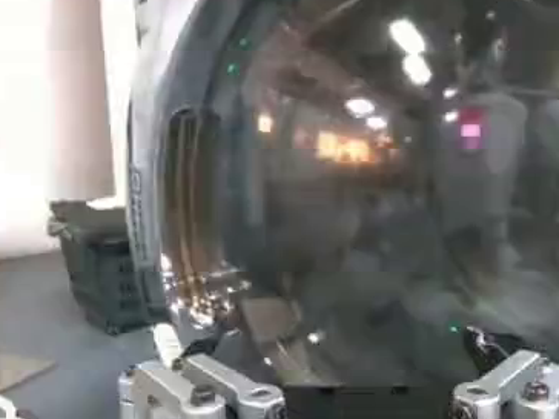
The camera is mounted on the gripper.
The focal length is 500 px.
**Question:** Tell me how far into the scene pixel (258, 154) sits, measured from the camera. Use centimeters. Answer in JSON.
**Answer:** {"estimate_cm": 45.7}

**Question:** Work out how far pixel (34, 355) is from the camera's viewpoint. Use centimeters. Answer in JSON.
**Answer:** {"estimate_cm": 161.0}

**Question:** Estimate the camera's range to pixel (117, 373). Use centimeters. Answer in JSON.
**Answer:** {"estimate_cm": 147.1}

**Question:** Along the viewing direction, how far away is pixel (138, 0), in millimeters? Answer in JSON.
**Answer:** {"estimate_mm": 508}

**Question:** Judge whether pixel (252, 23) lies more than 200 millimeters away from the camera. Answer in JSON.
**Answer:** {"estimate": true}

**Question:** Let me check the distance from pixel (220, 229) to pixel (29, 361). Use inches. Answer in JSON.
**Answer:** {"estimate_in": 53.7}

